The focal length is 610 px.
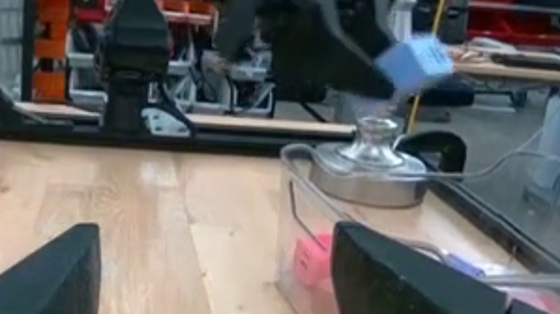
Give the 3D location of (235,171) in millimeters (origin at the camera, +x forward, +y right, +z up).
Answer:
(721, -56, -16)

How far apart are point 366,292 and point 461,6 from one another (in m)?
3.354

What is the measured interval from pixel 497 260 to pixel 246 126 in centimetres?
36.1

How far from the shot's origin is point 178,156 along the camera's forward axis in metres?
0.733

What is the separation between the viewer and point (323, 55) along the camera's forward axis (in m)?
0.402

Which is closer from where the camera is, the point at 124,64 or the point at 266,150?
the point at 124,64

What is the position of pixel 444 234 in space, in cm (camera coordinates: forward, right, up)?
(64.1, 15.6, -7.6)

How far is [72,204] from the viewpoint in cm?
55.8

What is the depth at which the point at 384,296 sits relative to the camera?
0.090 m

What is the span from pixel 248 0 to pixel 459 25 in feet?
10.133

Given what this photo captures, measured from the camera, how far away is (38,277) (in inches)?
3.00

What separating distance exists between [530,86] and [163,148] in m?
2.008

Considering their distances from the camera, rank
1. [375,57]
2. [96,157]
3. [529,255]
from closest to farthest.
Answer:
[375,57]
[529,255]
[96,157]

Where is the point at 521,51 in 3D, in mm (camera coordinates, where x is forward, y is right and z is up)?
(2694, 957, 434)

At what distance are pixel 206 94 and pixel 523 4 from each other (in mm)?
2180

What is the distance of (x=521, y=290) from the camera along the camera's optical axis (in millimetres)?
394

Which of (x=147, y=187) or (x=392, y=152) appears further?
(x=392, y=152)

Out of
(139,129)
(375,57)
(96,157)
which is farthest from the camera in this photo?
(139,129)

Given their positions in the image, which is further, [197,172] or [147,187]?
[197,172]

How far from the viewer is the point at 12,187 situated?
0.569 meters

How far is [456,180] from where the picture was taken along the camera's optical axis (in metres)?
0.741

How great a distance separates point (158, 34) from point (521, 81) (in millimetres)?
1997

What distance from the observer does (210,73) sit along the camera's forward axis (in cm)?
245.3
